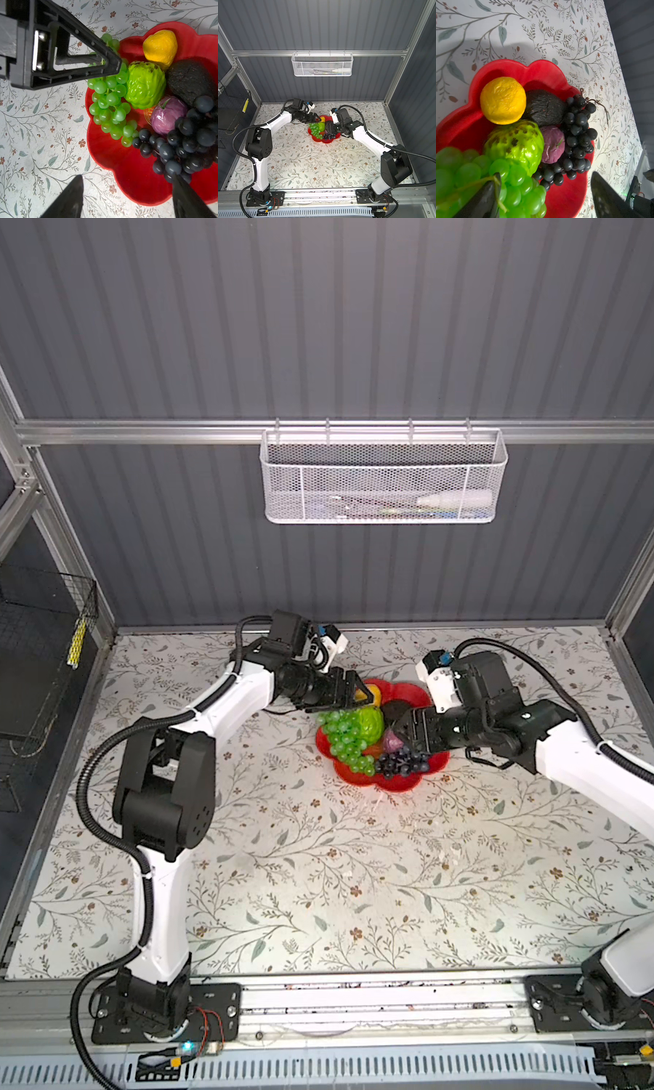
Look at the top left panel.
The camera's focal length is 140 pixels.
In the real world, how wide is the bright green bumpy fruit @ column 145, row 85? Roughly is fine. Reply in plain English. Width-wise, the bright green bumpy fruit @ column 145, row 85 comes in at 58 mm.
will need to grip the yellow pear @ column 160, row 46, how wide is it
Roughly is fine. Reply in plain English. The span of the yellow pear @ column 160, row 46 from edge to edge is 49 mm.
Please estimate how far the black avocado @ column 190, row 80 lies from the yellow pear @ column 160, row 46. Roughly is fine. Reply in plain English. The estimated distance from the yellow pear @ column 160, row 46 to the black avocado @ column 190, row 80 is 64 mm.
